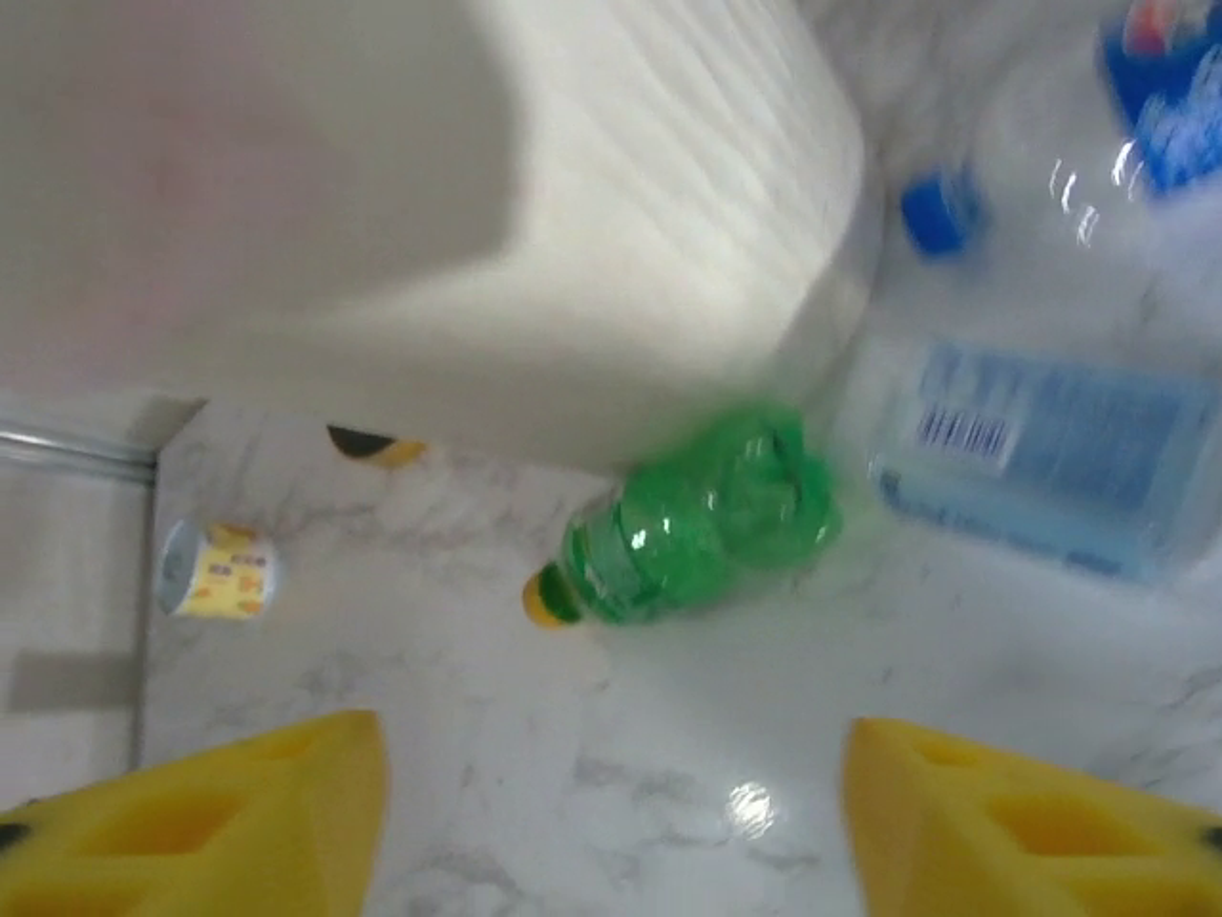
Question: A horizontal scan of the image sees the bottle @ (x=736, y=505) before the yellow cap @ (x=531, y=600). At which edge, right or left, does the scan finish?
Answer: left

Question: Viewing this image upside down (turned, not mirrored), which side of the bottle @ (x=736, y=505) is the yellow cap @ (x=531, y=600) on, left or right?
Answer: right

